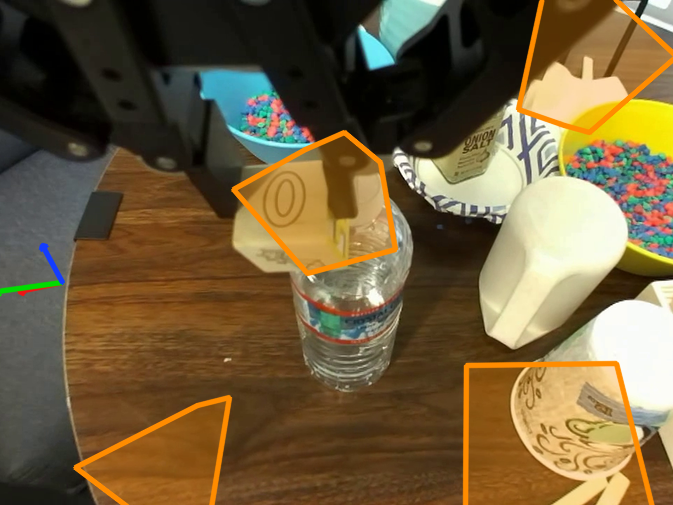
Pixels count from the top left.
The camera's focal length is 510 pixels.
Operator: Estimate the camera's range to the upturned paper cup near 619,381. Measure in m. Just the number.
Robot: 0.256
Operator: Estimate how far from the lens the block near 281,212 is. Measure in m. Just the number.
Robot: 0.162
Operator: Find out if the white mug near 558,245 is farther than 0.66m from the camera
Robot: no
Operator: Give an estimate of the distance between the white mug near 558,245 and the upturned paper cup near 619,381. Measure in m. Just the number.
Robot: 0.092
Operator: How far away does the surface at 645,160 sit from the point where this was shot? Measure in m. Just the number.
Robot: 0.455
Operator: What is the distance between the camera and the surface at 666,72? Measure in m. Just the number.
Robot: 0.563
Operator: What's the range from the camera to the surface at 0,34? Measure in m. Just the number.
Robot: 0.108
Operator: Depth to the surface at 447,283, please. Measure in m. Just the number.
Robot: 0.419
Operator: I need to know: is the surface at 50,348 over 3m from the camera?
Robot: no
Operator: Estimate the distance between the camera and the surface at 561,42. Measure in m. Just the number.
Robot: 0.085
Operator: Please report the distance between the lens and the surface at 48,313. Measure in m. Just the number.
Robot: 1.143
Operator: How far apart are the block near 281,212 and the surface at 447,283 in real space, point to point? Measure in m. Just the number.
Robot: 0.282
